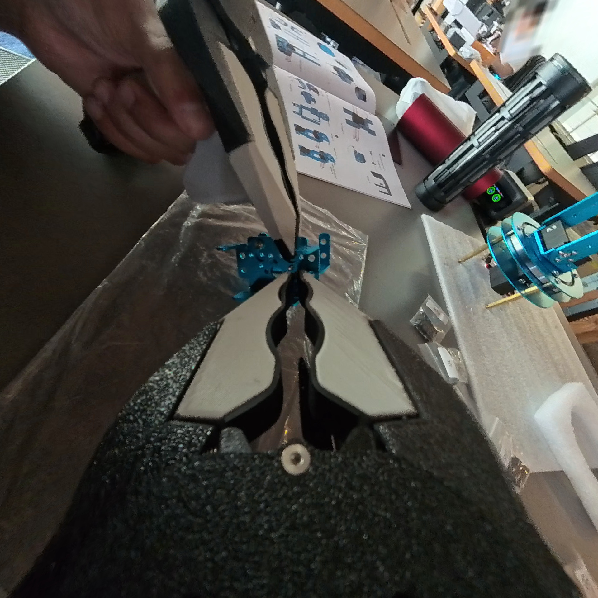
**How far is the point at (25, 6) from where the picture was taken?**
Roughly 129 mm.

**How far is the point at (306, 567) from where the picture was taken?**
Roughly 39 mm.

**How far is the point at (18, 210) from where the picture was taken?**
Roughly 146 mm.

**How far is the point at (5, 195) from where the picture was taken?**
Roughly 146 mm.

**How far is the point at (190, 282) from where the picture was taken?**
Roughly 173 mm.

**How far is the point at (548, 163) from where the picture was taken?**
Roughly 1111 mm.

